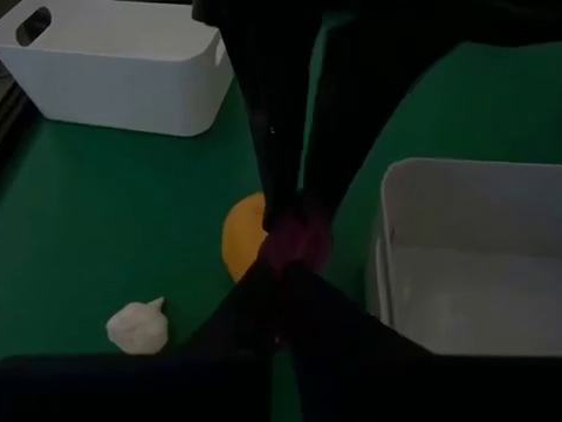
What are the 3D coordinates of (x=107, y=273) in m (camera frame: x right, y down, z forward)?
(-0.125, 0.045, 0.262)

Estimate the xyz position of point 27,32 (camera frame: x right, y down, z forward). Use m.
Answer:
(-0.236, -0.167, 0.333)

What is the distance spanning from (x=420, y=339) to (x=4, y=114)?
1.305ft

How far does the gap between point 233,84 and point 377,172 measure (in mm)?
174

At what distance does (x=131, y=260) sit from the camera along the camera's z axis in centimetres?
26.8

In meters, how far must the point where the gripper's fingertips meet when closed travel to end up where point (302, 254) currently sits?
0.01

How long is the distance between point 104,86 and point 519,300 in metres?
0.34

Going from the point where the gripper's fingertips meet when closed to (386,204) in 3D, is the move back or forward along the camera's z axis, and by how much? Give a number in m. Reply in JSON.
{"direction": "forward", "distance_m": 0.117}

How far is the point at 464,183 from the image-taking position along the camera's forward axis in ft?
0.73

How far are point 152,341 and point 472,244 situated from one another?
0.22 metres

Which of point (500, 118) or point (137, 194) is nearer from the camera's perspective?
point (137, 194)

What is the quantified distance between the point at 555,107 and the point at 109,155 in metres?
0.41

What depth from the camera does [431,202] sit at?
0.776 ft

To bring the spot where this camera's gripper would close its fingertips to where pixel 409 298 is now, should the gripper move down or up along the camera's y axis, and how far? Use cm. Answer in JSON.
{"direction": "down", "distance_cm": 3.7}

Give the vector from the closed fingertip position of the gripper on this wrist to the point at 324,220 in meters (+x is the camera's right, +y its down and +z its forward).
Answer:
(0.014, -0.017, 0.021)

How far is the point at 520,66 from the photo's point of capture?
0.40 m

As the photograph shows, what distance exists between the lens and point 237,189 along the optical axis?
1.010ft

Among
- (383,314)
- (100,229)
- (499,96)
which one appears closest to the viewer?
(383,314)

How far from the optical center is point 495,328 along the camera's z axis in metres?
0.24

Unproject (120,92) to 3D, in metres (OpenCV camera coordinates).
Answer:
(-0.134, -0.099, 0.306)

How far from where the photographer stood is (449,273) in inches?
10.35

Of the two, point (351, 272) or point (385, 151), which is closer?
point (351, 272)

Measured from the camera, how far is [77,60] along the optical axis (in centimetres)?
28.4

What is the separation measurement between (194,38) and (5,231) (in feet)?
0.80

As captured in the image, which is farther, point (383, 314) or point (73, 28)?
point (73, 28)

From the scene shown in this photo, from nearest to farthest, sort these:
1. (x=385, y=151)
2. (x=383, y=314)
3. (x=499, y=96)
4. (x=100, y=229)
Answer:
1. (x=383, y=314)
2. (x=100, y=229)
3. (x=385, y=151)
4. (x=499, y=96)

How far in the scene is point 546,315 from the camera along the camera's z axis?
0.813ft
